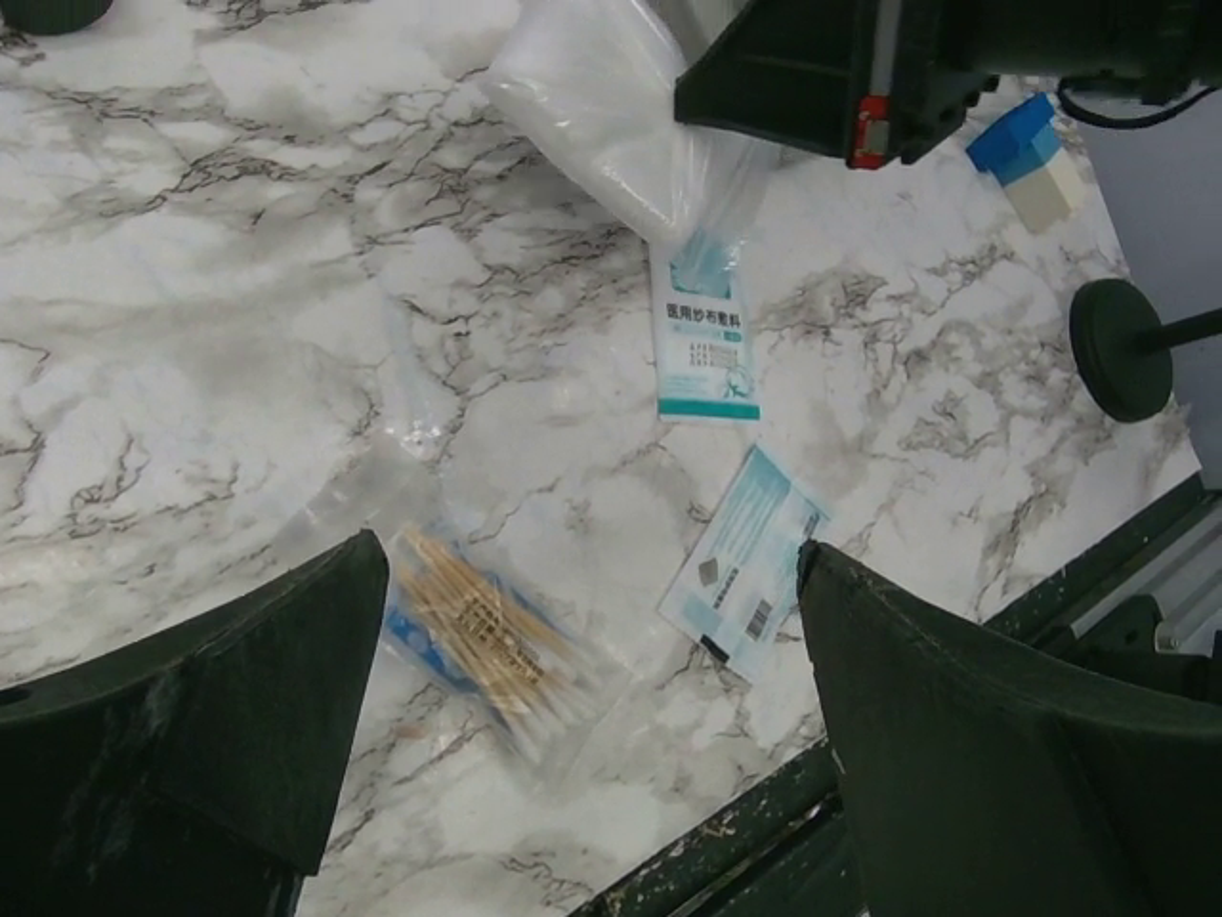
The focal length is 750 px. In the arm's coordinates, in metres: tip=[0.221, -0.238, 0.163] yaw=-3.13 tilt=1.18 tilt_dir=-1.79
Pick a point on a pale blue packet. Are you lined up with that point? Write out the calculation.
Pale blue packet: at (732, 597)
Where the gripper would land if it went straight down: (404, 602)
Offset right in the picture ≈ 0.151 m
Offset up in the picture ≈ 0.008 m
Picture right, in the arm's axes = (cos(yaw), sin(yaw)) = (cos(-3.13), sin(-3.13)) = (-1.000, -0.012)
Picture up, in the arm's axes = (-sin(yaw), cos(yaw)) = (0.012, -1.000)
Move = offset right × picture right + offset up × picture up = 0.151 × (-1.000, -0.012) + 0.008 × (0.012, -1.000) = (-0.151, -0.010) m
Goal = tip + move = (0.221, -0.238) + (-0.151, -0.010) = (0.070, -0.248) m
Distance to move = √((-0.151)² + (-0.010)²) = 0.151 m
Lined up (within 0.02 m)? 0.151 ≥ 0.02, so no
